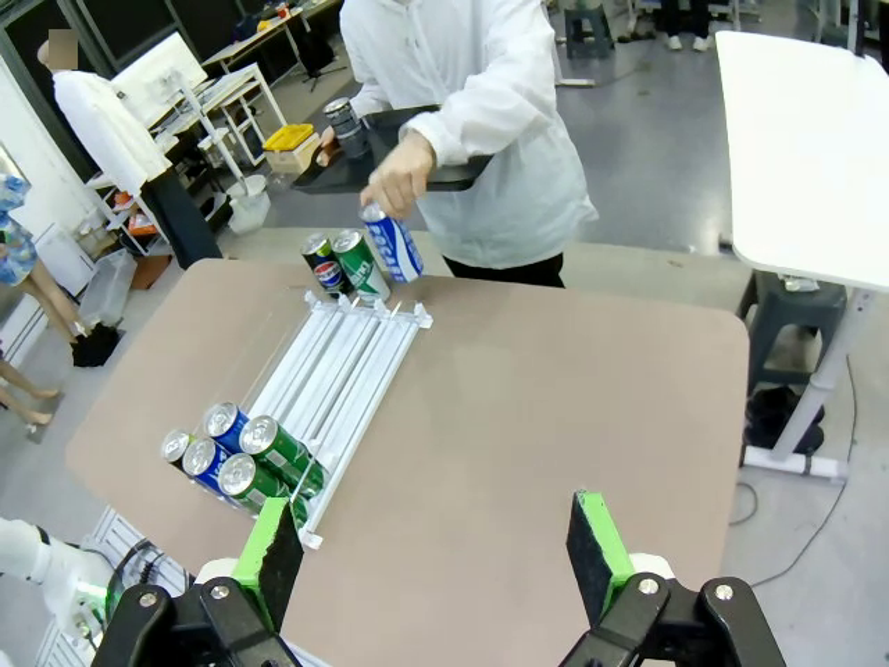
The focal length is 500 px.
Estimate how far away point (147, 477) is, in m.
0.750
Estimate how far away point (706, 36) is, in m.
3.095
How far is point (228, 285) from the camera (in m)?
1.015
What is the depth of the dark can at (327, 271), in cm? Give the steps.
Actual size ≈ 10.8 cm
Opposite edges: (310, 236), (338, 293)
Size in the image = √((338 - 310)² + (293 - 236)²) = 64 px
Depth = focal length × actual size / size in the image = 500 × 10.8 / 64 = 84.4 cm
